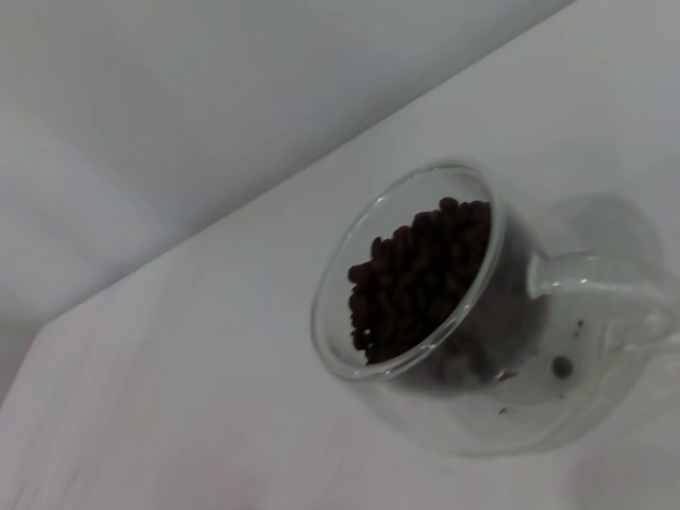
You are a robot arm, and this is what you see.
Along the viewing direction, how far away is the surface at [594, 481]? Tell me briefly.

21.7 cm.

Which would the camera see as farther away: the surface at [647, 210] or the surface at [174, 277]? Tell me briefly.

I think the surface at [174, 277].

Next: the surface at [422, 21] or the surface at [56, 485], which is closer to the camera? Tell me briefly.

The surface at [422, 21] is closest.

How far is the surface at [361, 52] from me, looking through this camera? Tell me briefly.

44.8 cm from the camera.

